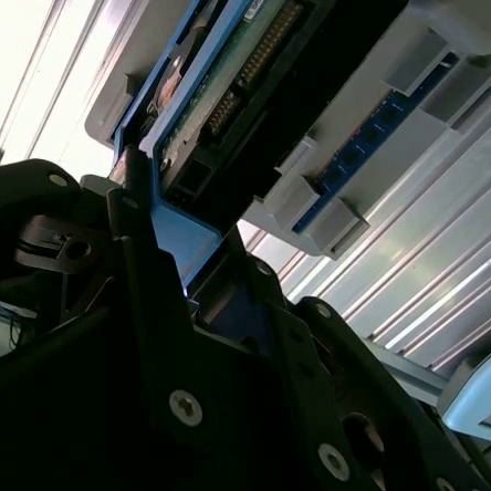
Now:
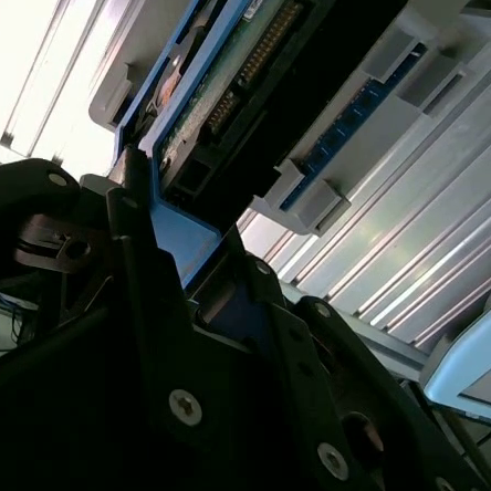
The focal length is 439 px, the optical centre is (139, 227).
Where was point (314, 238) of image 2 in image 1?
[328, 259]
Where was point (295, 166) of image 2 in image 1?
[309, 184]
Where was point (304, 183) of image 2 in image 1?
[319, 203]
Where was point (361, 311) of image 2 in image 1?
[375, 334]
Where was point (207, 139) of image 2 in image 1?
moved
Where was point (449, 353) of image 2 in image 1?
[471, 380]
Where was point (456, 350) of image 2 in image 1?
[478, 376]
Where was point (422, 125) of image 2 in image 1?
[448, 140]
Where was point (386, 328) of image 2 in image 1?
[402, 352]
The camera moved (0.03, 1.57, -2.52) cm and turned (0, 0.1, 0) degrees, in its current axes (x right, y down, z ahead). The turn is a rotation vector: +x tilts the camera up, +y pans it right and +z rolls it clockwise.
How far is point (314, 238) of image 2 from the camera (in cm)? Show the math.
Match in image 1: (328, 259)
Lens distortion: small
Corrected for the turn = (328, 259) rotated by (0, -0.1, 0) degrees = (327, 259)
Parallax in y = 259 - 238 = 21 px
Pixels from centre = 259 - 227 = 32 px
Depth = (focal length * move down - pixels from centre * move ahead) / parallax = (439 * 1.57 - 32 * (-2.52)) / 21 = (689.23 - (-80.64)) / 21 = 769.87 / 21 = 36.7 cm
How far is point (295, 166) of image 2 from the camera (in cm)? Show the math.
Match in image 1: (309, 184)
Lens distortion: small
Corrected for the turn = (309, 184) rotated by (0, -0.1, 0) degrees = (308, 184)
Parallax in y = 184 - 166 = 18 px
Pixels from centre = 184 - 227 = -43 px
Depth = (focal length * move down - pixels from centre * move ahead) / parallax = (439 * 1.57 - (-43) * (-2.52)) / 18 = (689.23 - 108.36) / 18 = 580.87 / 18 = 32.3 cm
